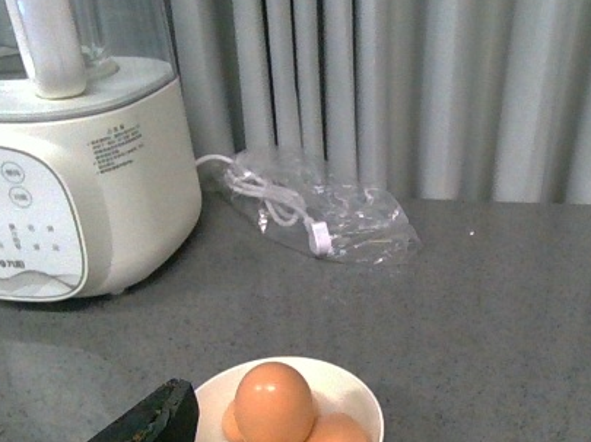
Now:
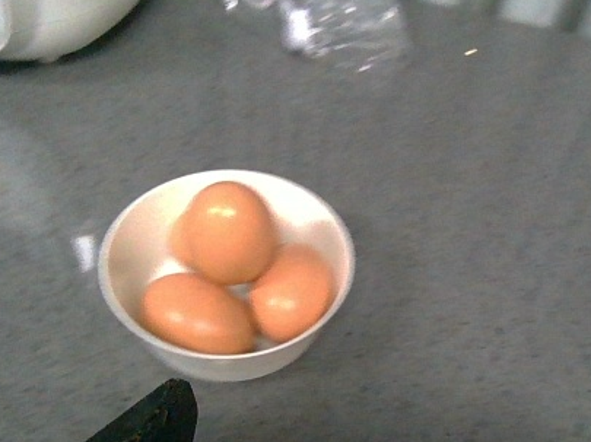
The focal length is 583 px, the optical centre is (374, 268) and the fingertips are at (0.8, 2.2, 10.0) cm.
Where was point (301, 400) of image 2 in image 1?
out of view
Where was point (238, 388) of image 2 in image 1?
out of view
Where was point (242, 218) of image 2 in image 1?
[283, 392]
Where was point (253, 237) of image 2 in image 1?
[293, 409]
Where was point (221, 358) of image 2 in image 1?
out of view
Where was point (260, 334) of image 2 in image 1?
out of view
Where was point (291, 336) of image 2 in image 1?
out of view
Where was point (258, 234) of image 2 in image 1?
[298, 406]
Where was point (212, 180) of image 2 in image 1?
[255, 364]
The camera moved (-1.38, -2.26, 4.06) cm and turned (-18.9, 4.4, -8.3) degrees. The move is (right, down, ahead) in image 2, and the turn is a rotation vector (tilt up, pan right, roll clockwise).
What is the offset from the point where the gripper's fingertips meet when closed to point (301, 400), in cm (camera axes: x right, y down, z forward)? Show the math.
In image 1: out of view, so can't triangulate
Depth by eye ≈ 29.2 cm
Right of the camera = (x - centre x) · depth / focal length = (301 - 374) · 29.2 / 583 = -3.7 cm
Down from the camera = (y - centre y) · depth / focal length = (400 - 268) · 29.2 / 583 = 6.6 cm
From the fingertips = (right, down, depth) - fingertips = (-3.7, 6.6, 29.2) - (0.8, 2.2, 10.0) = (-4.5, 4.4, 19.2) cm
Is that point where the fingertips would close? no
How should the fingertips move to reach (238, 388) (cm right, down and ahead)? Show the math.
In image 1: out of view, so can't triangulate
Depth by eye ≈ 29.1 cm
Right of the camera = (x - centre x) · depth / focal length = (238 - 374) · 29.1 / 583 = -6.8 cm
Down from the camera = (y - centre y) · depth / focal length = (388 - 268) · 29.1 / 583 = 6.0 cm
From the fingertips = (right, down, depth) - fingertips = (-6.8, 6.0, 29.1) - (0.8, 2.2, 10.0) = (-7.6, 3.8, 19.1) cm
Is that point where the fingertips would close? no
